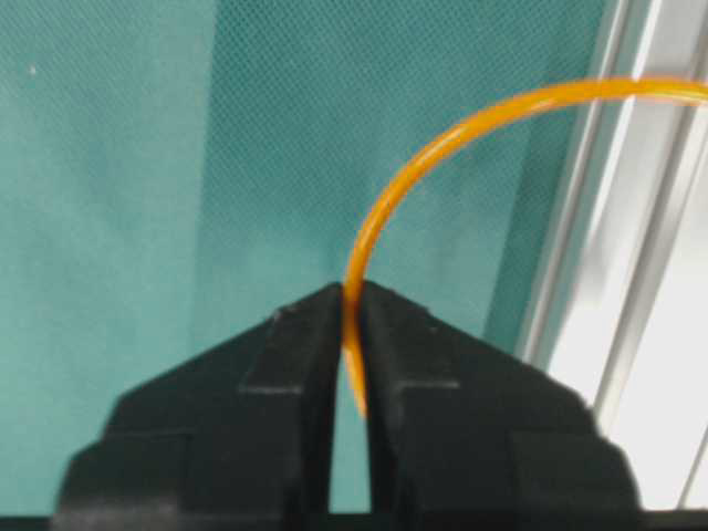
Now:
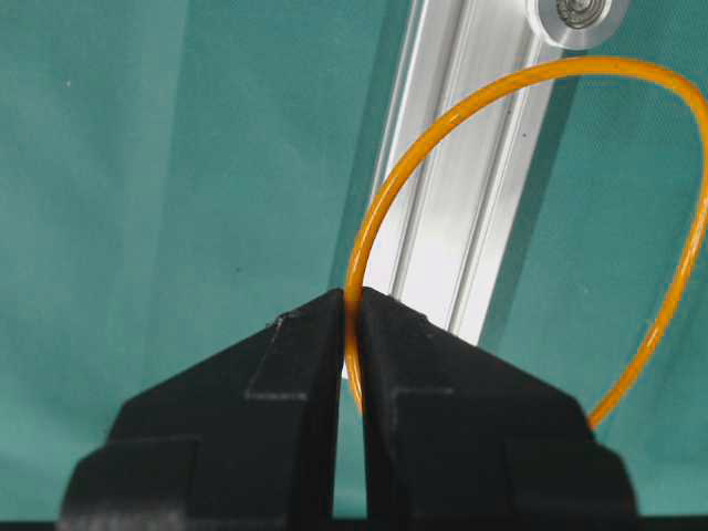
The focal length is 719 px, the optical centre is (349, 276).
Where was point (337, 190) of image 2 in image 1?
[485, 262]
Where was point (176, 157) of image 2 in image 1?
[221, 212]
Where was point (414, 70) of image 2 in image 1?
[647, 43]
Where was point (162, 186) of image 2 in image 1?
[199, 258]
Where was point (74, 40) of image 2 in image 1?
[54, 24]
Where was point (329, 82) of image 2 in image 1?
[474, 80]
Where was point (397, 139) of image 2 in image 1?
[608, 175]
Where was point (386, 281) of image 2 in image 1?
hidden
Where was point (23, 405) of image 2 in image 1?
out of view
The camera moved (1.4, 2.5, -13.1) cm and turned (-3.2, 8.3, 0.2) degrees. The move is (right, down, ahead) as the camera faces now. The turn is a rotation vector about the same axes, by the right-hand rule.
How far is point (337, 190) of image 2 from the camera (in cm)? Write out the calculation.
Same point in image 1: (485, 262)
Lens distortion: small
Without the rotation = (485, 262) rotated by (3.2, -8.3, -0.2) degrees = (379, 222)
Parallax in x = 379 − 337 = 42 px
Pixels from centre = 379 − 349 = 30 px
Depth = (focal length × move right − pixels from centre × move ahead) / parallax = (719 × 1.4 − 30 × (-13.1)) / 42 = (1006.6 − (-393)) / 42 = 1399.6 / 42 = 33.3 cm
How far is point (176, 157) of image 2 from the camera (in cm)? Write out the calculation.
Same point in image 1: (221, 212)
Lens distortion: small
Without the rotation = (221, 212) rotated by (3.2, -8.3, -0.2) degrees = (108, 169)
Parallax in x = 108 − 176 = -68 px
Pixels from centre = 108 − 349 = -241 px
Depth = (focal length × move right − pixels from centre × move ahead) / parallax = (719 × 1.4 − (-241) × (-13.1)) / (-68) = (1006.6 − 3157.1) / (-68) = -2150.5 / (-68) = 31.6 cm
